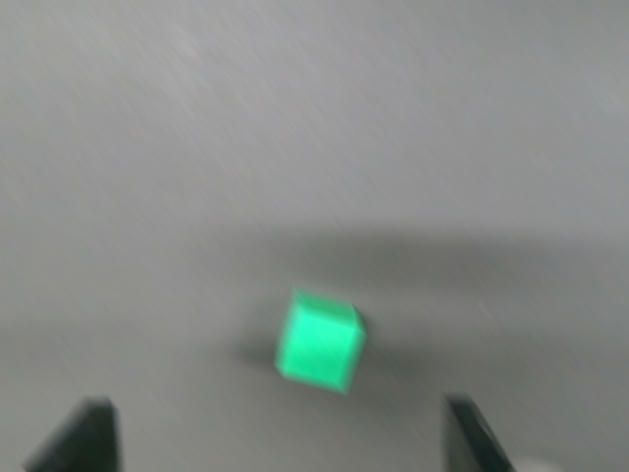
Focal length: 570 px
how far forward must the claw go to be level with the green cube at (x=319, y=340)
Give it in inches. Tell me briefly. 4.6 inches in the pointing direction.
